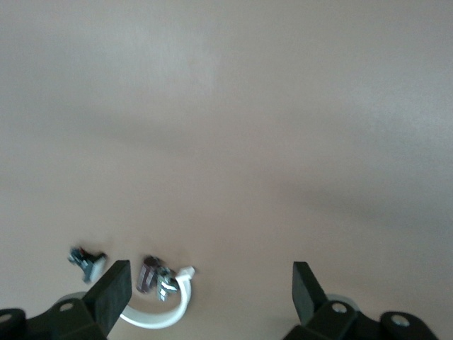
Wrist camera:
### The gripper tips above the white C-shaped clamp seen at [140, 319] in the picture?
Yes.

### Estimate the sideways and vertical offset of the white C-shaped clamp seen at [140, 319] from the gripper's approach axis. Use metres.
Go 0.159 metres to the left and 0.246 metres down.

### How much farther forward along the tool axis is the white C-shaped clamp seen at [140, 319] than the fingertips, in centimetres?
33.4 centimetres from the fingertips.

